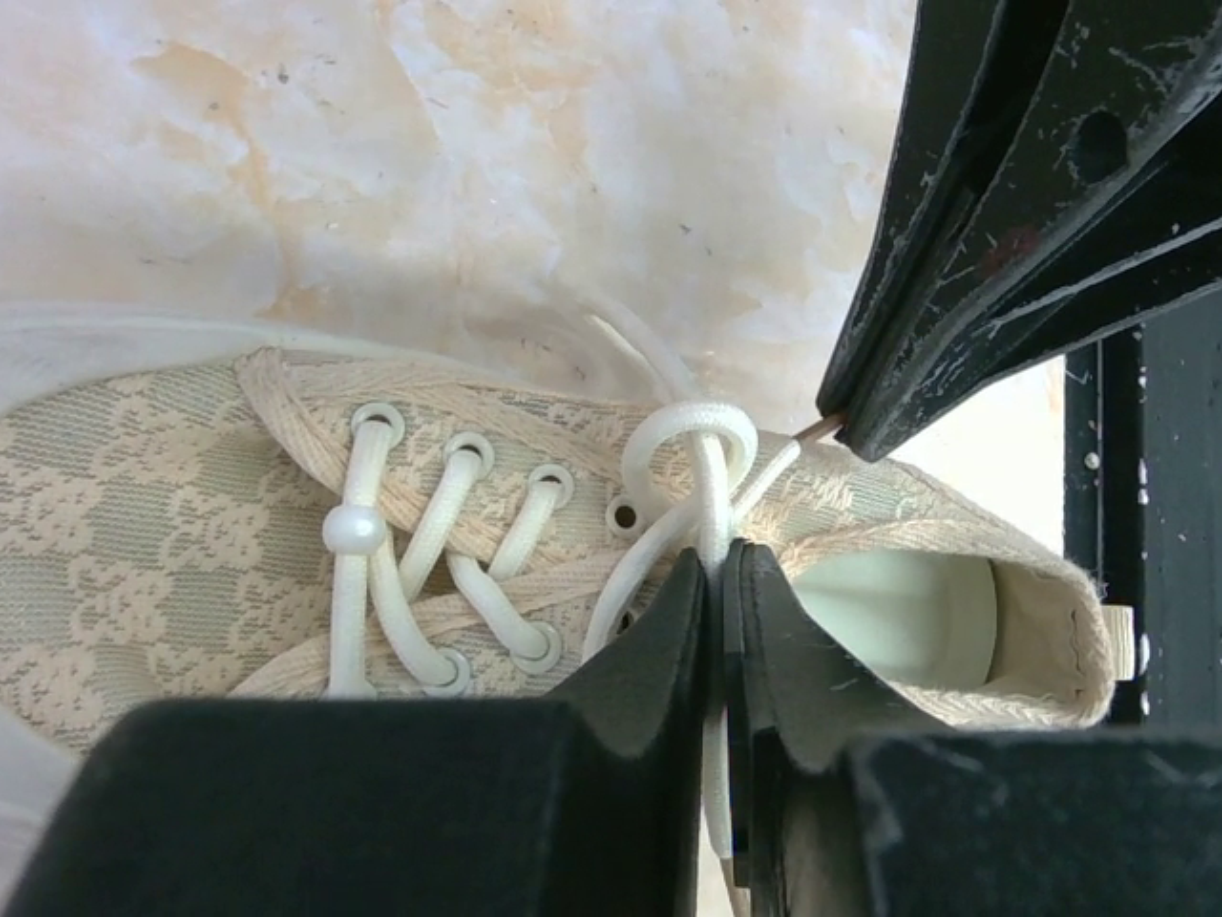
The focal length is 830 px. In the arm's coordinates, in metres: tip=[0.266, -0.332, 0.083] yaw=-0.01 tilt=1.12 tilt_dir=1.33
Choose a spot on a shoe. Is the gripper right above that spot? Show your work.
Shoe: at (155, 449)
Where the gripper would land: (611, 582)
Offset right in the image ≈ -0.092 m
Offset up in the image ≈ 0.017 m
Image right, in the arm's axes = (cos(yaw), sin(yaw)) = (cos(-0.01), sin(-0.01)) = (1.000, -0.010)
Image up, in the arm's axes = (-sin(yaw), cos(yaw)) = (0.010, 1.000)
Move = offset right * image right + offset up * image up = -0.092 * (1.000, -0.010) + 0.017 * (0.010, 1.000) = (-0.092, 0.018) m
Goal = tip + move = (0.266, -0.332) + (-0.092, 0.018) = (0.174, -0.314) m
Distance to move = sqrt((-0.092)^2 + 0.018^2) = 0.094 m
Lined up (within 0.02 m)? 0.094 >= 0.02, so no
